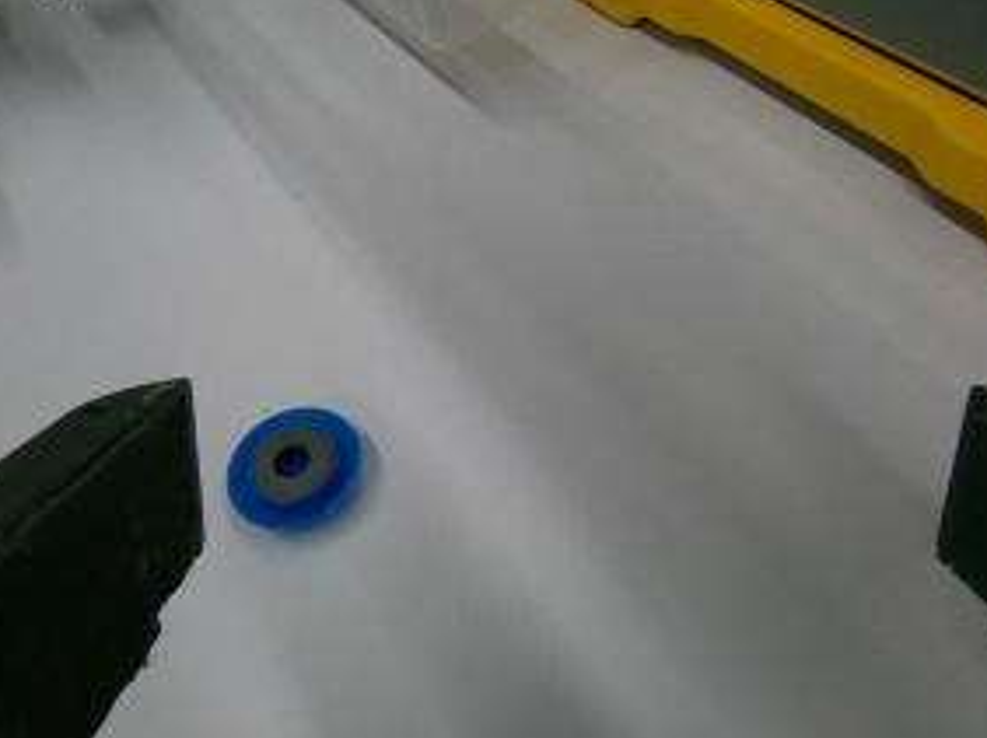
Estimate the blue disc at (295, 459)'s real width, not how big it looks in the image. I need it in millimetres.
28
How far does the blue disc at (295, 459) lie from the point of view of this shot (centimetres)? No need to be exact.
17
